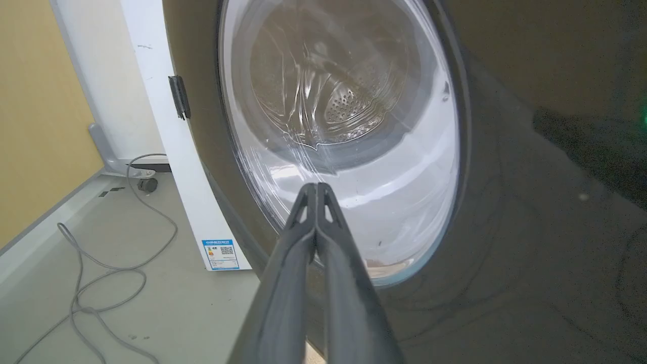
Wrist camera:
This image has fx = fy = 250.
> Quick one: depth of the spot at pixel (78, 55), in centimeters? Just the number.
78.1
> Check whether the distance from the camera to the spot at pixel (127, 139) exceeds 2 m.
no
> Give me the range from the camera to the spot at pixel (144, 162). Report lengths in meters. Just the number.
1.011
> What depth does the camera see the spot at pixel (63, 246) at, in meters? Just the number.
0.721
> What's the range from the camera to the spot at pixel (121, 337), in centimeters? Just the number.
51.6
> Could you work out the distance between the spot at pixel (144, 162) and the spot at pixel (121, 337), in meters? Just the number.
0.710
